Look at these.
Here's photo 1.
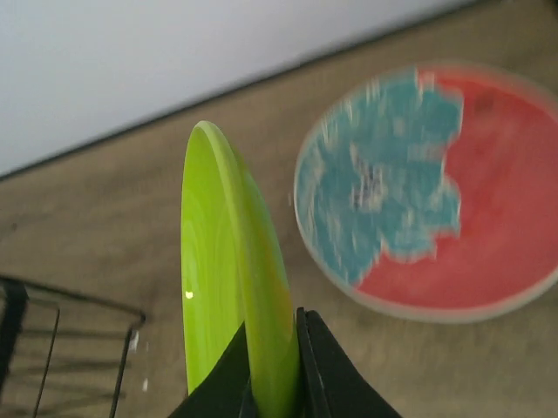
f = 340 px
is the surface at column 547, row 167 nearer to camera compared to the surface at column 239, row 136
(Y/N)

Y.

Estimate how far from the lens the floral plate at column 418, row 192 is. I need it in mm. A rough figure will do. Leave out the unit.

281

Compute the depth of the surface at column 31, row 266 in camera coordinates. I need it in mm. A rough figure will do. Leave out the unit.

460

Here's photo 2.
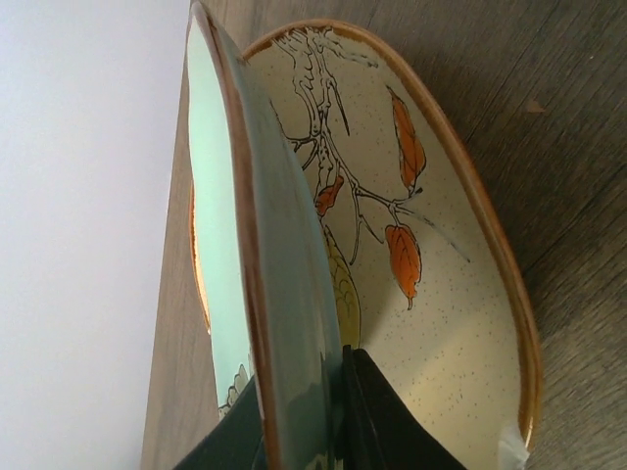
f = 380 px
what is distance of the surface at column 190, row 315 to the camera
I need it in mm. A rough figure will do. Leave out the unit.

345

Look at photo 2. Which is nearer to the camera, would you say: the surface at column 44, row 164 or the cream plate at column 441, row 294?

cream plate at column 441, row 294

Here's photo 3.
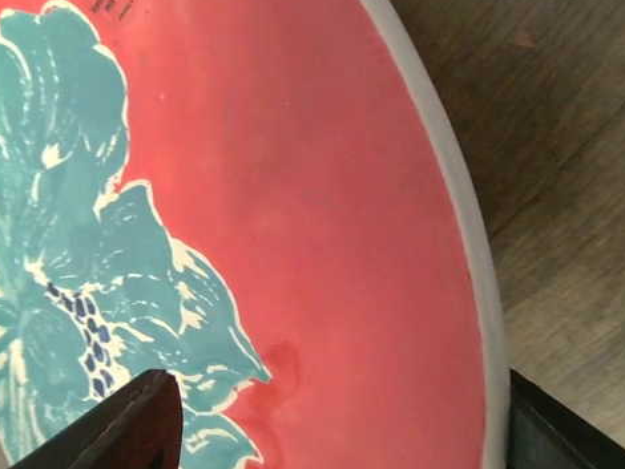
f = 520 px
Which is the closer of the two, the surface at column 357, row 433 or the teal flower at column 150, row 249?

surface at column 357, row 433

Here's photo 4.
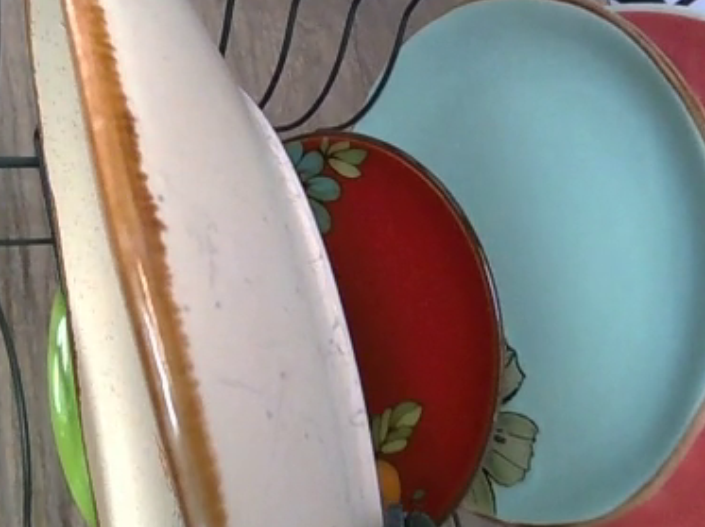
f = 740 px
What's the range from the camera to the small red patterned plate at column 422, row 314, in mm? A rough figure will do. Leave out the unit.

254

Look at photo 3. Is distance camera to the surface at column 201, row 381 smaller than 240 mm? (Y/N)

Y.

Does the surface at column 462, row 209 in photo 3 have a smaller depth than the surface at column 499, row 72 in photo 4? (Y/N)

Y.

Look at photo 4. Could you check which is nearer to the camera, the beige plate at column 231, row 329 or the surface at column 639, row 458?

beige plate at column 231, row 329

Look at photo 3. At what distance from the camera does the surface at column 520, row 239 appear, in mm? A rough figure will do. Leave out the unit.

125

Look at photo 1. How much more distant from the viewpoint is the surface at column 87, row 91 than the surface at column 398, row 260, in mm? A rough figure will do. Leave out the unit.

197

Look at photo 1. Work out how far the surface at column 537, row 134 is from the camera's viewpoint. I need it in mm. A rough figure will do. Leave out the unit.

251

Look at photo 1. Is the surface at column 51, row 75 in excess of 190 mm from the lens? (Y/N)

Y.

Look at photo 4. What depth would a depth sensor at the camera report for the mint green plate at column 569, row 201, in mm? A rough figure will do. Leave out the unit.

263

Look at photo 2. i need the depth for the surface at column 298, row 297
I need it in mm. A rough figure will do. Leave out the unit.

71

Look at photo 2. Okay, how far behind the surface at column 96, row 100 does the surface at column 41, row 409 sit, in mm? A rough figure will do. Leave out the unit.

181

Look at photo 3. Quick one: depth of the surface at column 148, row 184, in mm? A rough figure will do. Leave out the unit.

149

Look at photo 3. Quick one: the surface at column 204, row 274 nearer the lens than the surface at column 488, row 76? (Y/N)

N.

